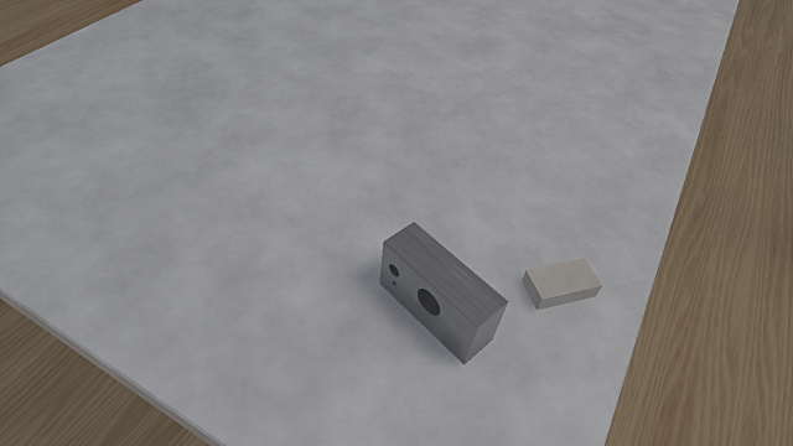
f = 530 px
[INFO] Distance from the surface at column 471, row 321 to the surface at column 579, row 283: 15 cm
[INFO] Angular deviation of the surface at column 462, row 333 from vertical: 0°
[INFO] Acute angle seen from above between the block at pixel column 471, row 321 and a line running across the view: 47°
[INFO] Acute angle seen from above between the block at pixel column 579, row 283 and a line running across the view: 17°
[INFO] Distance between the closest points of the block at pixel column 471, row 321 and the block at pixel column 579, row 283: 6 cm
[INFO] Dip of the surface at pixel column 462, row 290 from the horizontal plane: 0°
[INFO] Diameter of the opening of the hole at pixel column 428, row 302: 3 cm
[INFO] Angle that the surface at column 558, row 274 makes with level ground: 0°
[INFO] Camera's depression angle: 48°
